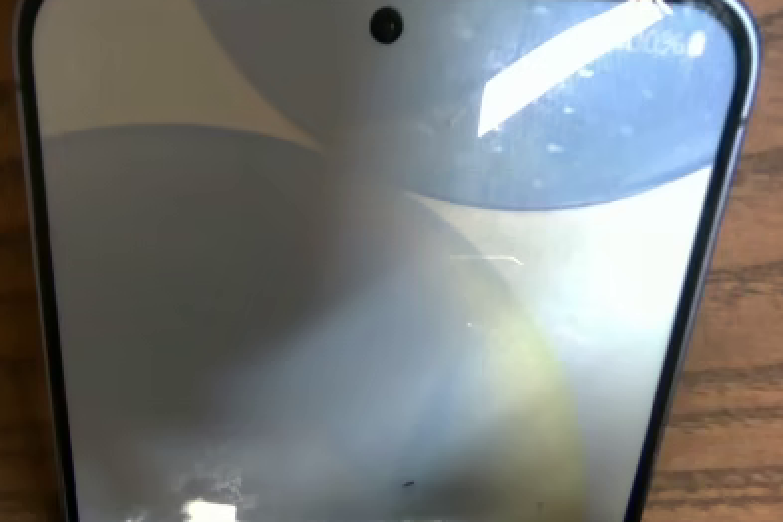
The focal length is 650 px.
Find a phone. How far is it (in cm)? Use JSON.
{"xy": [377, 176], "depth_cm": 6.7}
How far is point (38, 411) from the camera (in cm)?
8.9
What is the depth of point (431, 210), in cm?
6.8
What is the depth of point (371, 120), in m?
0.07
